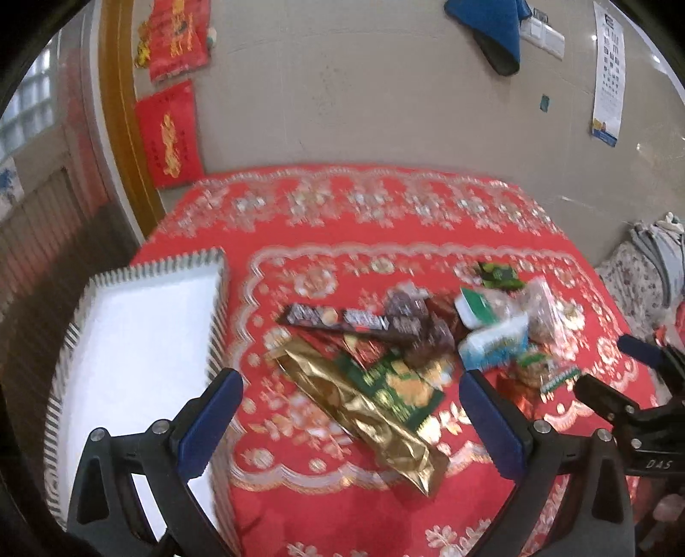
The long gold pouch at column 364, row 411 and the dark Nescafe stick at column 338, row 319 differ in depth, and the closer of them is the long gold pouch.
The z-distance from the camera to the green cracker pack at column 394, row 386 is 20.8 centimeters.
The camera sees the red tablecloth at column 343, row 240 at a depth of 35.0 centimeters.
